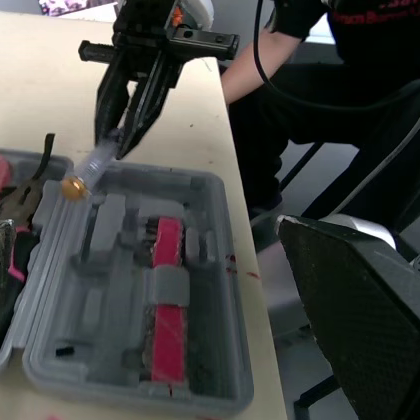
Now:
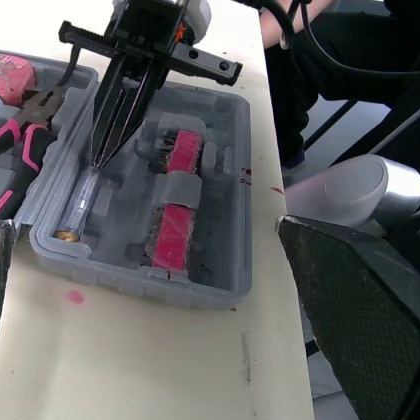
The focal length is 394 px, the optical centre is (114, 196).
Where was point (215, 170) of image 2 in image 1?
[200, 258]
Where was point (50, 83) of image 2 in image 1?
[26, 178]
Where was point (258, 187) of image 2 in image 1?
[243, 267]
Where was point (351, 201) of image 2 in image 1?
hidden
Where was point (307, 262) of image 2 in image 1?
on the gripper
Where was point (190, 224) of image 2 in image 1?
[183, 325]
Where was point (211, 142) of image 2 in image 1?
[192, 227]
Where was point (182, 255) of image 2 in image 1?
[180, 363]
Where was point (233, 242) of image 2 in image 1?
[228, 339]
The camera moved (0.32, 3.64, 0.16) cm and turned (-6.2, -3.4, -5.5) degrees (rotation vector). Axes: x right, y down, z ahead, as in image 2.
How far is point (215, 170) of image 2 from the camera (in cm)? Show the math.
Same point in image 1: (200, 258)
Lens distortion: small
With the camera's turn undone = (200, 258) rotated by (6.2, 3.4, 5.5) degrees = (219, 225)
Disparity in y = 225 - 170 = 55 px
Pixels from centre = 225 - 196 = 29 px
Depth = (focal length × move down - pixels from centre × move ahead) / disparity = (394 × 3.64 - 29 × 0.16) / 55 = (1434.16 - 4.64) / 55 = 1429.52 / 55 = 26.0 cm
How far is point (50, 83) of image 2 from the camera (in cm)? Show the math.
Same point in image 1: (26, 178)
Lens distortion: small
With the camera's turn undone = (26, 178) rotated by (6.2, 3.4, 5.5) degrees = (54, 128)
Disparity in y = 128 - 83 = 45 px
Pixels from centre = 128 - 196 = -68 px
Depth = (focal length × move down - pixels from centre × move ahead) / disparity = (394 × 3.64 - (-68) × 0.16) / 45 = (1434.16 - (-10.88)) / 45 = 1445.04 / 45 = 32.1 cm
